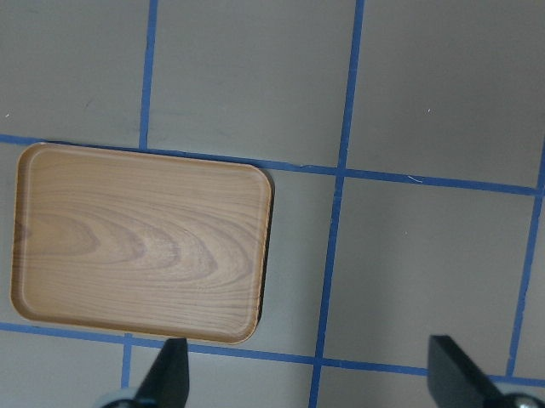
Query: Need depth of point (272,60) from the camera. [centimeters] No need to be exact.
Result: 47 centimeters
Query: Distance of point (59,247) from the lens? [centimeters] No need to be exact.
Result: 49 centimeters
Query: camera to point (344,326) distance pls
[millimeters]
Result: 496 millimeters
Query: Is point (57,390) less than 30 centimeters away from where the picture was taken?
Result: no
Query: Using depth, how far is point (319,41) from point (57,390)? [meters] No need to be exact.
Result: 0.55 meters
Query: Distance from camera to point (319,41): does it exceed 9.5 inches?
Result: yes
